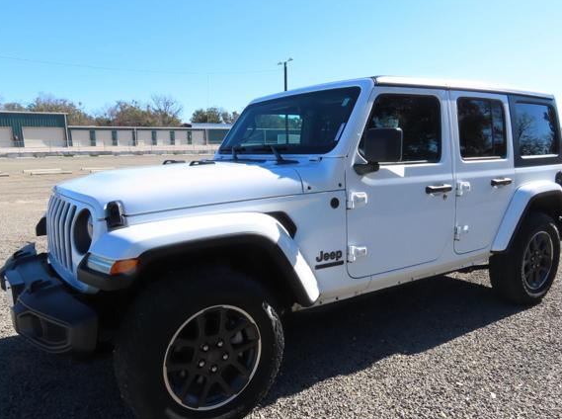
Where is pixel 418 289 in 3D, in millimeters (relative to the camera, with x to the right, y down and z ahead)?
(1517, 877, 4893)

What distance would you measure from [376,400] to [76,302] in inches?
73.0

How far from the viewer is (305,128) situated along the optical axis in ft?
11.1

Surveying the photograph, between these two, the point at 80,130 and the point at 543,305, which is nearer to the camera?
the point at 543,305

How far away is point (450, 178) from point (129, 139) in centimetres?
6004

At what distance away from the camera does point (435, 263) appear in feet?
11.6

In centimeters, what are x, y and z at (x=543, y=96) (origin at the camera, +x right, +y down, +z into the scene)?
(268, -115, 451)

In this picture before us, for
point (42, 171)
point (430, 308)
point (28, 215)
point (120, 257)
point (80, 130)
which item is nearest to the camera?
point (120, 257)

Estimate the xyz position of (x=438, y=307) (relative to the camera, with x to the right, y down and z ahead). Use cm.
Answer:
(154, 96, 434)

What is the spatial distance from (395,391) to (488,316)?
171 centimetres

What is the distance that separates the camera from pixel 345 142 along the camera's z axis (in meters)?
2.95

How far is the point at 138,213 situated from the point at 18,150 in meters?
49.1

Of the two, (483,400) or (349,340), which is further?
(349,340)

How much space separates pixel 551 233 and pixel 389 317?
1898 mm

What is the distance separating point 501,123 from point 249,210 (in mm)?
2733

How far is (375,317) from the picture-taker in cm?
411

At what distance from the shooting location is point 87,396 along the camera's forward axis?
2.88 metres

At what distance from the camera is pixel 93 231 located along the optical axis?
7.69 ft

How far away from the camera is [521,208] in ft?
13.2

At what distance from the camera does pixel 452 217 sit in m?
3.58

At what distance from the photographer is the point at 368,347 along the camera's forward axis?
351 cm

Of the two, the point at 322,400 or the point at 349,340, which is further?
the point at 349,340

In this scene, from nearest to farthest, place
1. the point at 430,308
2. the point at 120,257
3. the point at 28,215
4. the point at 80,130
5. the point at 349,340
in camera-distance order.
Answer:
the point at 120,257 < the point at 349,340 < the point at 430,308 < the point at 28,215 < the point at 80,130
